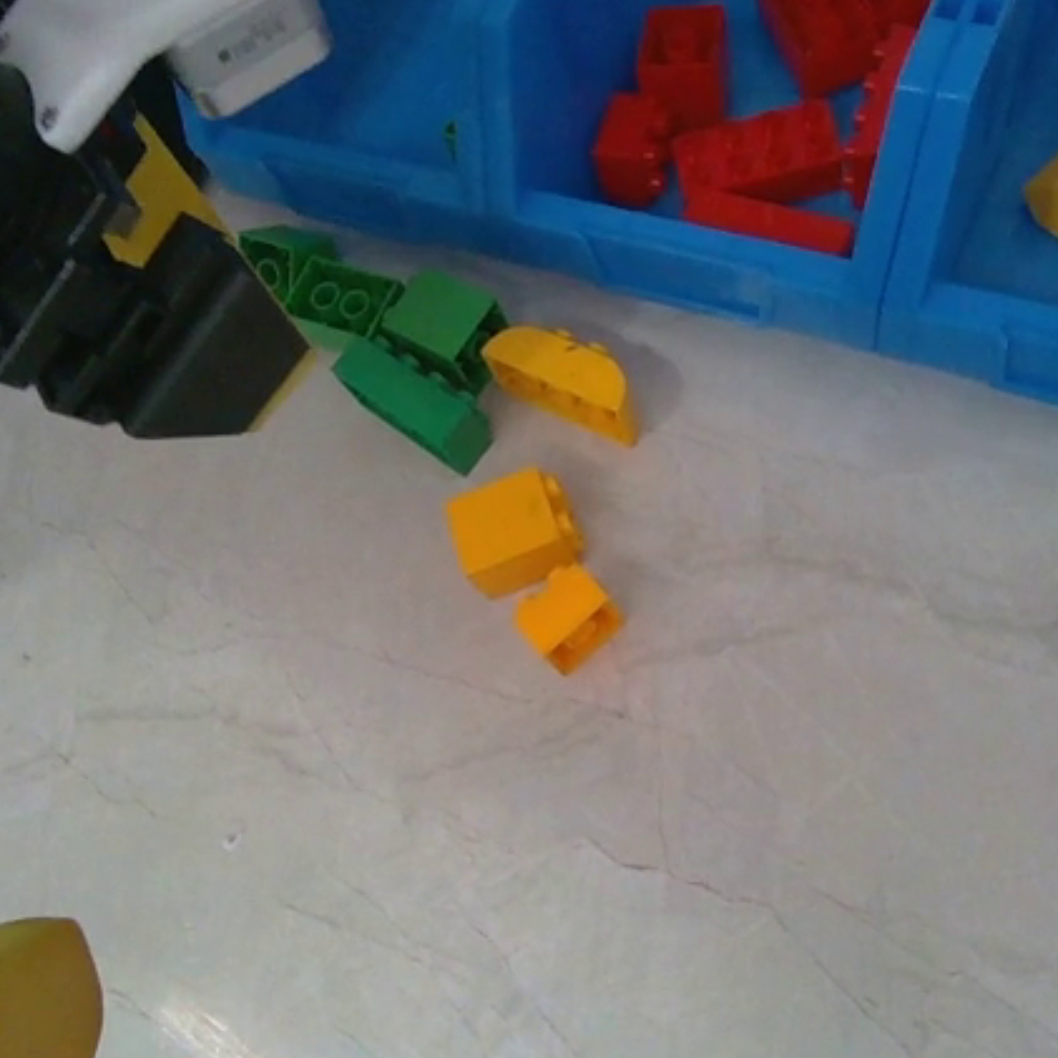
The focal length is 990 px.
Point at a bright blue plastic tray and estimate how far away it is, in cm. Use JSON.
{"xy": [966, 290], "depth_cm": 32.1}
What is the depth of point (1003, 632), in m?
0.340
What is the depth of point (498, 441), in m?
0.409
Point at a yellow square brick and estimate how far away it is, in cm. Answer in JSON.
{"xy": [513, 529], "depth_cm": 36.0}
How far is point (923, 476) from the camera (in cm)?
36.3
